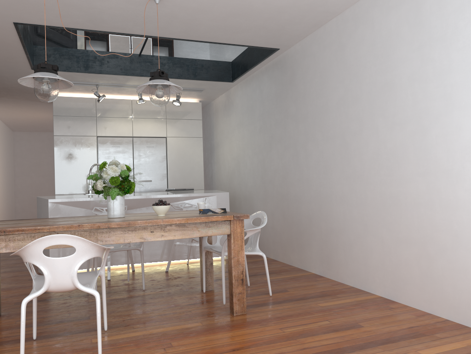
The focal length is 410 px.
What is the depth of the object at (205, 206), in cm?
360.8
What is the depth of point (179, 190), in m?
5.720
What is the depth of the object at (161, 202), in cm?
318.4
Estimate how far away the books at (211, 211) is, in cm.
332.4
